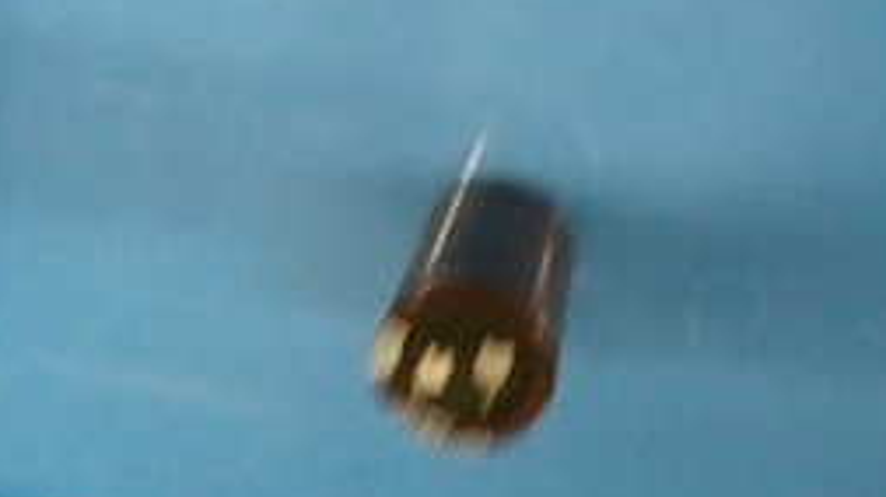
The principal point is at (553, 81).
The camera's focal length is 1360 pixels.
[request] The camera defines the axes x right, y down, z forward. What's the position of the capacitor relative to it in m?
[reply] (-0.013, 0.036, 0.216)
